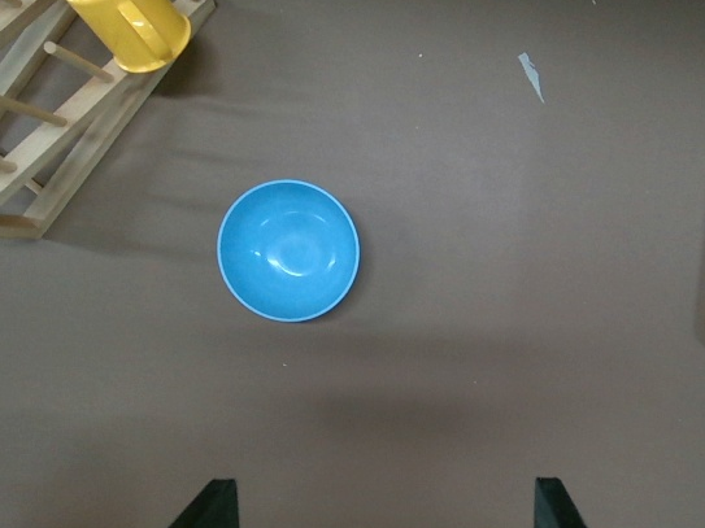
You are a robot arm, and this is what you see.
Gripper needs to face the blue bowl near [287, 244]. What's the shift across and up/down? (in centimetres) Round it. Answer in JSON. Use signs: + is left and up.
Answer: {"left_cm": 13, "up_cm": 9}
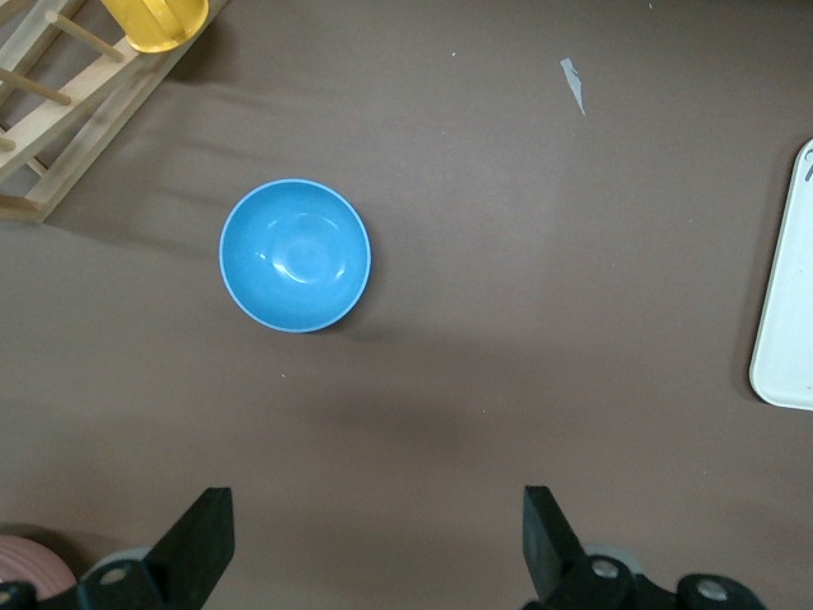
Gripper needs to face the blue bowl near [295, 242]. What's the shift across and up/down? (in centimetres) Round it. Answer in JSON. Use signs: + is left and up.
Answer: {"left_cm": 10, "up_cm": 10}
